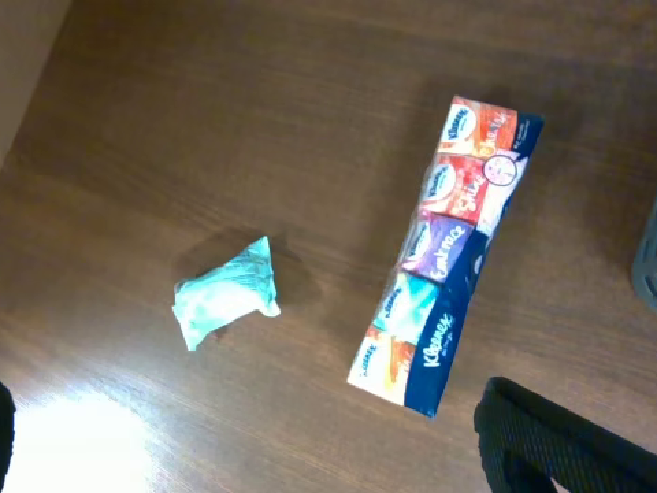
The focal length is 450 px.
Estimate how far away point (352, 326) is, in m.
0.433
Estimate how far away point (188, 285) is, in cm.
45.0
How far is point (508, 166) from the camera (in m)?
0.361
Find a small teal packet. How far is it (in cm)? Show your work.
Location: (232, 292)
Opposite edges: (176, 315), (273, 275)
Span in pixels = √((273 - 176)² + (315 - 275)²) = 105 px
True span ≈ 10.8 cm
Distance = focal length × true span / span in pixels = 450 × 10.8 / 105 = 46.3 cm
